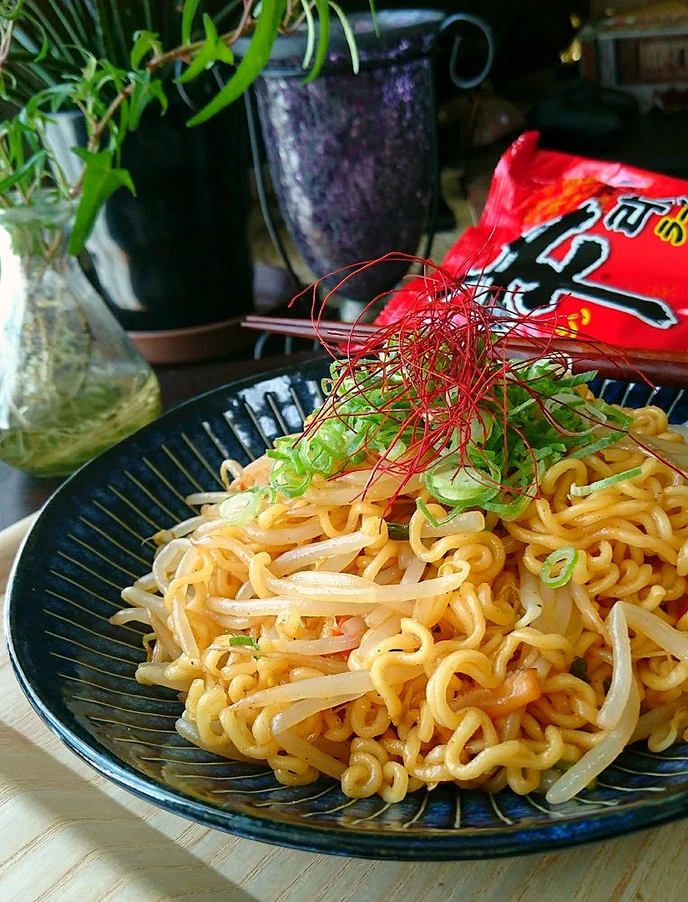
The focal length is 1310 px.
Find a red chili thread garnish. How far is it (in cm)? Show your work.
Location: (443, 362)
Edges: (327, 352), (641, 373)
Apparent size = √((641 - 327)² + (373 - 352)²) = 315 px
Physical size ≈ 10.1 cm
Depth = focal length · physical size / apparent size = 1310 · 10.1 / 315 = 42.0 cm
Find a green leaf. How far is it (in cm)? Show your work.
Location: (96, 192)
Edges: (74, 255), (109, 150)
Apparent size = √((109 - 74)² + (255 - 150)²) = 111 px
Physical size ≈ 4.3 cm
Depth = focal length · physical size / apparent size = 1310 · 4.3 / 111 = 50.7 cm
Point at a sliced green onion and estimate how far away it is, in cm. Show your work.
Location: (462, 483)
Edges: (424, 481), (499, 484)
Apparent size = √((499 - 424)² + (484 - 481)²) = 75 px
Physical size ≈ 2.3 cm
Depth = focal length · physical size / apparent size = 1310 · 2.3 / 75 = 40.2 cm
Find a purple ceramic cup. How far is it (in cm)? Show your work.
Location: (353, 145)
Edges: (346, 296), (364, 15)
Apparent size = √((364 - 346)² + (296 - 15)²) = 282 px
Physical size ≈ 12.9 cm
Depth = focal length · physical size / apparent size = 1310 · 12.9 / 282 = 59.9 cm
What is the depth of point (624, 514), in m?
0.395
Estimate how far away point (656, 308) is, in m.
0.516
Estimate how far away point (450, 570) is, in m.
0.386
